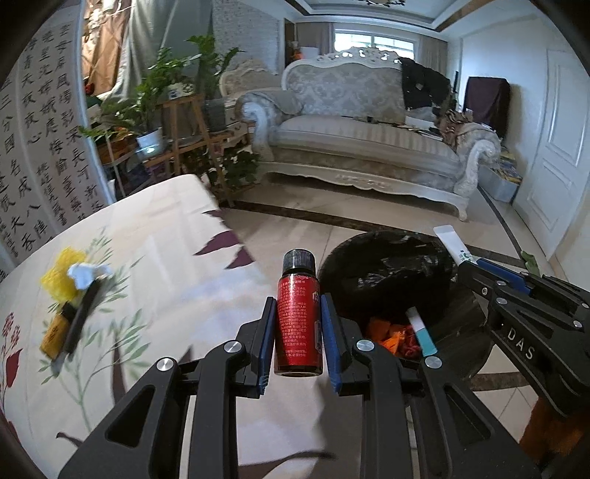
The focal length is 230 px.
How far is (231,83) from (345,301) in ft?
10.327

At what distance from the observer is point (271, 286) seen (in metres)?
0.190

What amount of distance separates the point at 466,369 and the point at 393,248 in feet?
0.740

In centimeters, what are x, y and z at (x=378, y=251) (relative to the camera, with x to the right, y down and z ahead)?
(13.2, 0.5, 35.5)

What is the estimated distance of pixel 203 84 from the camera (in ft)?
3.070

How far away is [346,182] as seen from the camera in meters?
1.495

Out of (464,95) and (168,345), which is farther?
(464,95)

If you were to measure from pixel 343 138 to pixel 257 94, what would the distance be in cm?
67.1

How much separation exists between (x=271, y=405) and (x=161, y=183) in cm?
41.6

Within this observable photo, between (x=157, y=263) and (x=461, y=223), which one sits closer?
(x=157, y=263)

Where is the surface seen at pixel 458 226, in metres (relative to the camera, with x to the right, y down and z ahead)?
(1.122, -0.148, 1.293)

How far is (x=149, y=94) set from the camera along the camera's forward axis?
75.9cm

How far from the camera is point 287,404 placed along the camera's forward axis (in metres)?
0.119

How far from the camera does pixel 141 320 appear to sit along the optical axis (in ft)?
0.523

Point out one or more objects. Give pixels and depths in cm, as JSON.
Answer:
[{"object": "table", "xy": [166, 258], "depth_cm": 21.7}, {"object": "red bottle", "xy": [297, 323], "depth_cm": 10.3}, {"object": "black-lined bin", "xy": [387, 266], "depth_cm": 33.9}]

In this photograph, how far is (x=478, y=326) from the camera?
0.237 metres

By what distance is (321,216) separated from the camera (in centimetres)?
136.1

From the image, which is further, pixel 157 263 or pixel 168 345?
pixel 157 263
